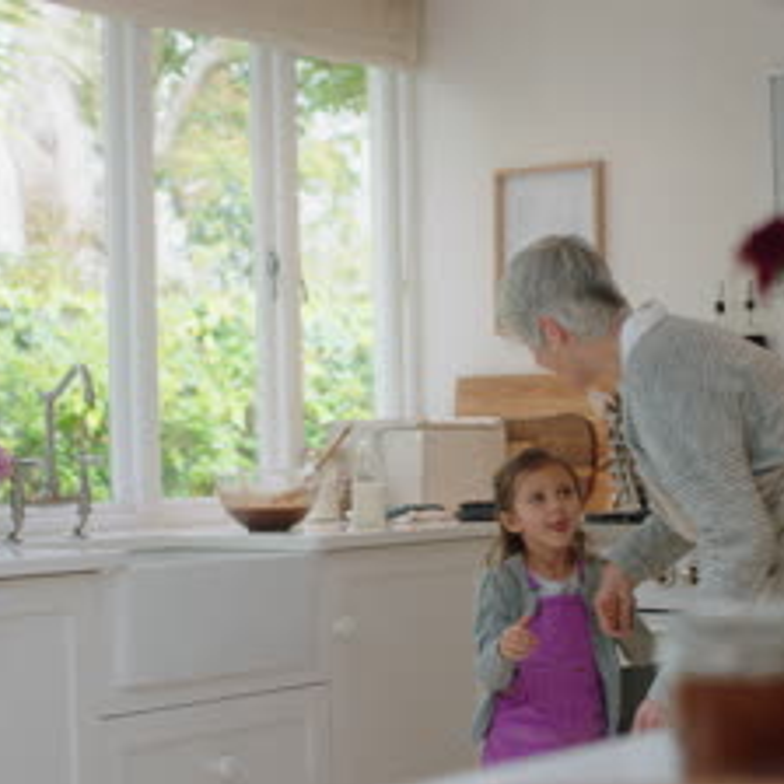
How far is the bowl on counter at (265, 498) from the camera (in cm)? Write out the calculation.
Edges: (217, 497), (315, 491)
True size ≈ 22.3 cm
Size in pixels = √((315 − 217)² + (497 − 491)²) = 98 px
Focal length ≈ 1880 px
Distance = focal length × true size ÷ size in pixels = 1880 × 22.3 ÷ 98 = 427.8 cm
